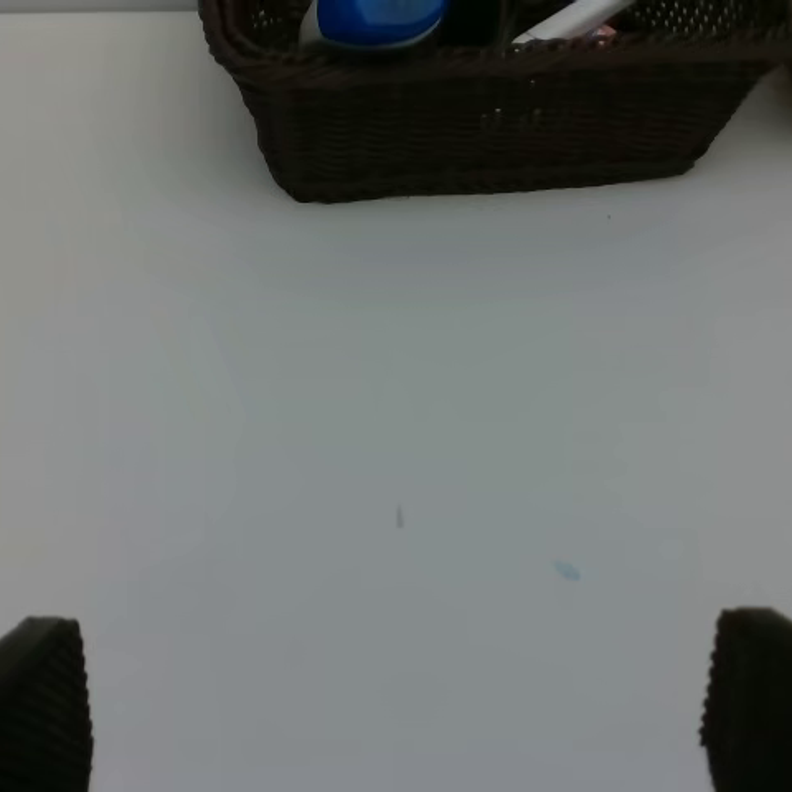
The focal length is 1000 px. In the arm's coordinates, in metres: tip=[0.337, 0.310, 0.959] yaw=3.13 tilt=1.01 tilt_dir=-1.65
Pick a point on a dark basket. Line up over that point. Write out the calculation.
Dark basket: pixel (494, 124)
Going straight down, the gripper lands: below the image
Error right in the image ≈ 0.083 m
Error up in the image ≈ 0.348 m
Image right, in the arm's axes = (cos(yaw), sin(yaw)) = (cos(3.13), sin(3.13)) = (-1.000, 0.012)
Image up, in the arm's axes = (-sin(yaw), cos(yaw)) = (-0.012, -1.000)
Move = error right × image right + error up × image up = 0.083 × (-1.000, 0.012) + 0.348 × (-0.012, -1.000) = (-0.087, -0.347) m
Goal = tip + move = (0.337, 0.310) + (-0.087, -0.347) = (0.250, -0.037) m
Distance to move = √((-0.087)² + (-0.347)²) = 0.358 m
Lined up before the move (within 0.02 m)? 0.358 ≥ 0.02, so no
